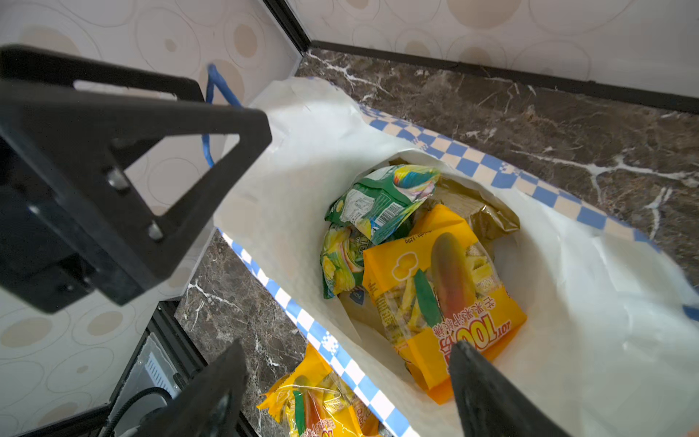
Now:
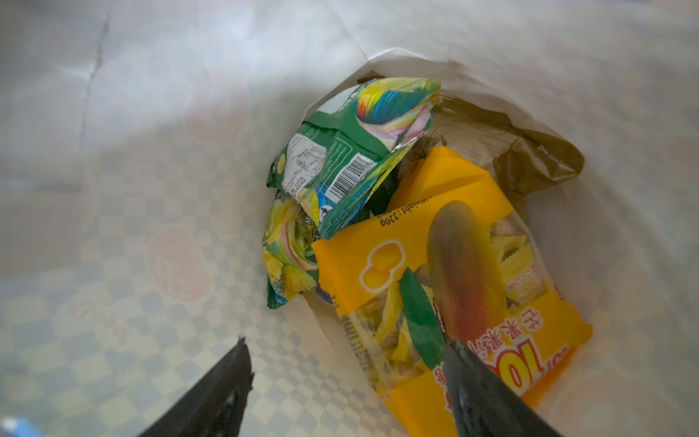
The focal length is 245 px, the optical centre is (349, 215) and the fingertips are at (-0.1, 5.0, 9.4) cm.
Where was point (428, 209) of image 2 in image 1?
[432, 236]
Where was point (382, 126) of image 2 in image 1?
[408, 189]
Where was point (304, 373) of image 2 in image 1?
[347, 345]
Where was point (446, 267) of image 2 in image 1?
[441, 270]
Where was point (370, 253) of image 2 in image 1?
[398, 258]
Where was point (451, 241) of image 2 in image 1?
[444, 255]
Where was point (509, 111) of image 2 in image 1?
[480, 190]
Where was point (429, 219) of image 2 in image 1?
[432, 242]
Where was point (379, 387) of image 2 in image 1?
[399, 339]
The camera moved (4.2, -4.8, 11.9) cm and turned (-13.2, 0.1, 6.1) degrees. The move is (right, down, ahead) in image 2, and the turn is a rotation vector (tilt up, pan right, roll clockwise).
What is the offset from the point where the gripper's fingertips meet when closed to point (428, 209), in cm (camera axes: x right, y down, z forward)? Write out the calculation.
Match in image 1: (432, 236)
Lens distortion: small, but non-square pixels can throw off triangulation
Estimated depth ~ 15.3 cm
Right of the camera = (x - centre x) * depth / focal length = (428 - 349) * 15.3 / 245 = 4.9 cm
Down from the camera = (y - centre y) * depth / focal length = (209 - 215) * 15.3 / 245 = -0.4 cm
From the fingertips = (right, down, depth) - fingertips = (4.9, -0.4, 15.3) - (-0.1, 5.0, 9.4) = (5.0, -5.4, 5.9) cm
Between the fingers? no
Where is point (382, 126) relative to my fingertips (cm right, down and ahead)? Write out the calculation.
Match in image 1: (408, 189)
Lens distortion: small
Corrected for the turn = (408, 189) rotated by (13.2, -0.1, -6.1) degrees = (404, 123)
Disparity in x = 404 - 382 = 22 px
Pixels from centre = 404 - 349 = 55 px
Depth = (focal length * move right - pixels from centre * move ahead) / disparity = (245 * 4.2 - 55 * 11.9) / 22 = (1029 - 654.5) / 22 = 374.5 / 22 = 17.0 cm
Right of the camera ~ 2.3 cm
Down from the camera ~ -5.8 cm
From the fingertips = (right, down, depth) - fingertips = (2.3, -5.8, 17.0) - (-0.1, 5.0, 9.4) = (2.4, -10.8, 7.6) cm
Between the fingers? no
